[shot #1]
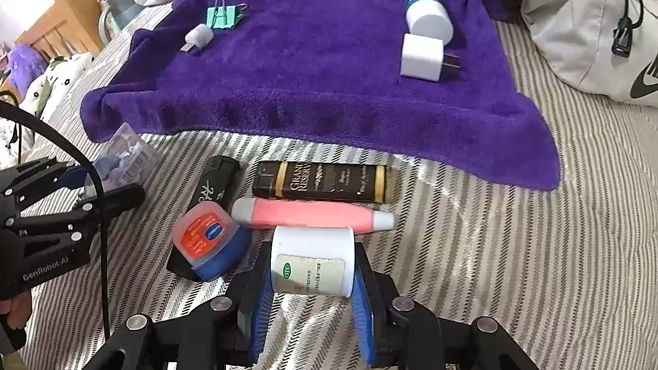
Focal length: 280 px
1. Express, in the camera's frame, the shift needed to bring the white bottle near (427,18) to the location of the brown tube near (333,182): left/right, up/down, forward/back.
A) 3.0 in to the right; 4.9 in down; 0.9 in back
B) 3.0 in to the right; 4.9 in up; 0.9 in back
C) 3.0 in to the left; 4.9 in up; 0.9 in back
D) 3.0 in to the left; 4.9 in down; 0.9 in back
D
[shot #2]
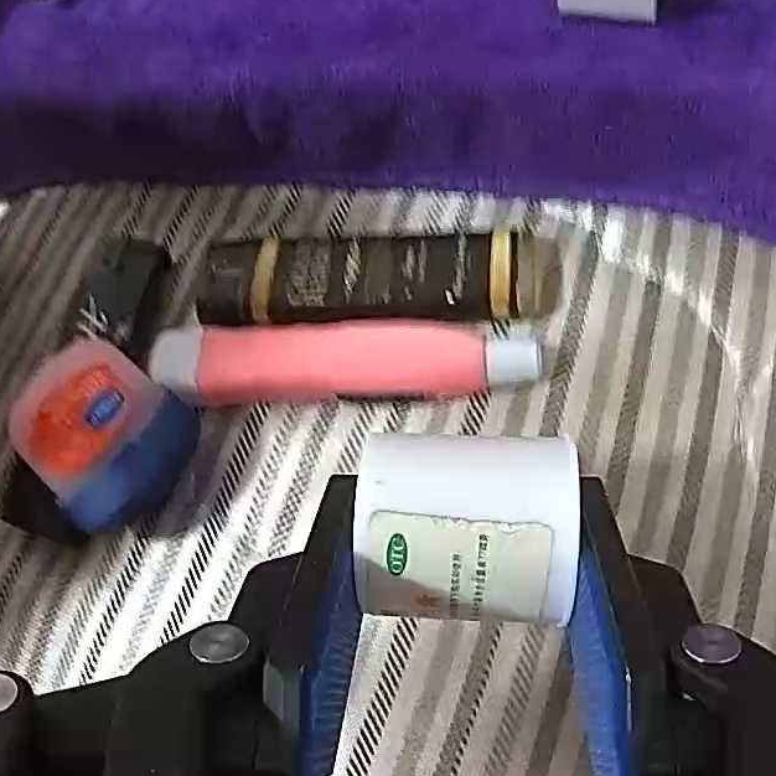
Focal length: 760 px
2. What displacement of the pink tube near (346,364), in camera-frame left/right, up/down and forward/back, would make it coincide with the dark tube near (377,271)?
0.2 in to the right; 0.8 in up; 0.5 in forward.
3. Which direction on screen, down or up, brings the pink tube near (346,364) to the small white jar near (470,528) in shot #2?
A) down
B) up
A
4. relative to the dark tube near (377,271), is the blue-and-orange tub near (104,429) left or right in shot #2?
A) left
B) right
A
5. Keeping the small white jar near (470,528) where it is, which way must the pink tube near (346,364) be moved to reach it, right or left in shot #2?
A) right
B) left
A
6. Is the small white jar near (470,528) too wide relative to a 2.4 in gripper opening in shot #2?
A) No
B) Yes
A
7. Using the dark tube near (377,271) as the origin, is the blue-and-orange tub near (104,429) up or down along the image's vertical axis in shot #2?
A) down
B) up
A
